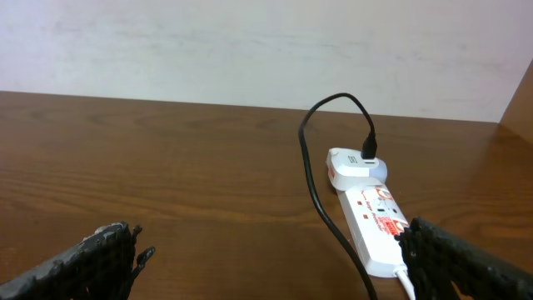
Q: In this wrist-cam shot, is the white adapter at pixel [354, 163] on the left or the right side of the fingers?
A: Right.
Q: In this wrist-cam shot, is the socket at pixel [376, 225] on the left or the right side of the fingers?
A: Right.
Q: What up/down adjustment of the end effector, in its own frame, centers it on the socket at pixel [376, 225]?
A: 0.133 m down.
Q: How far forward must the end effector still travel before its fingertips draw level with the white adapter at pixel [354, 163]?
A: 0.237 m.
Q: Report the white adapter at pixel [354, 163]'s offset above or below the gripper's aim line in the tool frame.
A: 0.090 m down.
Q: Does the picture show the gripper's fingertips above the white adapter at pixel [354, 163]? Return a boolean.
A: False.
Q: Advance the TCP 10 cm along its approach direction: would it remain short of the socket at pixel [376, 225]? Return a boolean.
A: True
